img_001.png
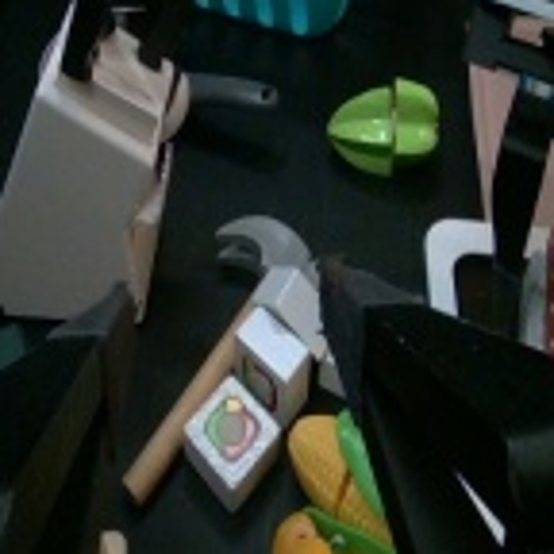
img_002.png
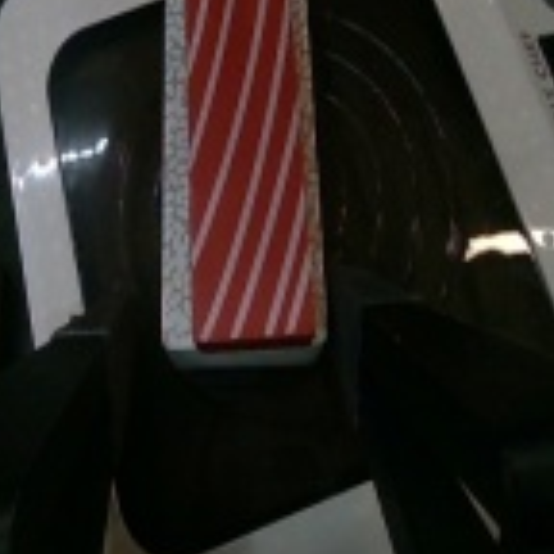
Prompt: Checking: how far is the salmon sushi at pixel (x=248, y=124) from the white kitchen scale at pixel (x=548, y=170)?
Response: ~8.4cm

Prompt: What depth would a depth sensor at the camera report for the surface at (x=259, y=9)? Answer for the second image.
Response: ~13.6cm

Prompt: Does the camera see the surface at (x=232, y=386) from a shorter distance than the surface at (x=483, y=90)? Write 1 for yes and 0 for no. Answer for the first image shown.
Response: 1

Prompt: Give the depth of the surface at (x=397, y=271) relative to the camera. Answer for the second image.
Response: ~15.7cm

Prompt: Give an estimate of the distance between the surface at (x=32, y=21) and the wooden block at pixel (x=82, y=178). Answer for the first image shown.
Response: ~30.7cm

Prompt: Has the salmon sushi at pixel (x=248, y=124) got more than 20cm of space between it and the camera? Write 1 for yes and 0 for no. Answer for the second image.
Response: 0

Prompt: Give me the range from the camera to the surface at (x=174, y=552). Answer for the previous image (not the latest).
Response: ~30.0cm

